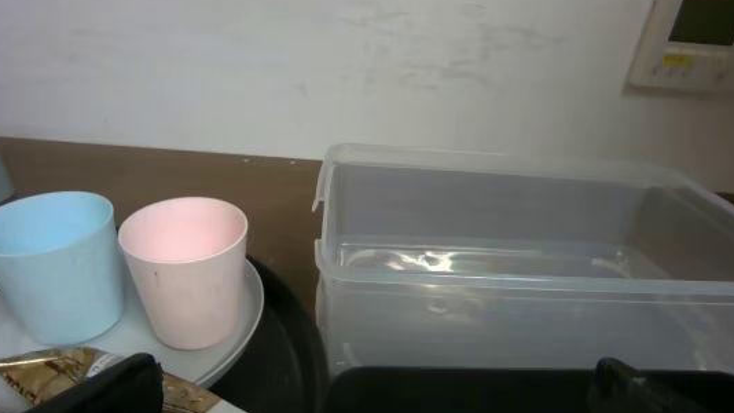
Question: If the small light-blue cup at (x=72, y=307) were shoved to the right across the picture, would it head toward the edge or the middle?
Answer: the middle

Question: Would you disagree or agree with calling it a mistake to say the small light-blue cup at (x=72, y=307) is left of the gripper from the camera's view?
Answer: disagree

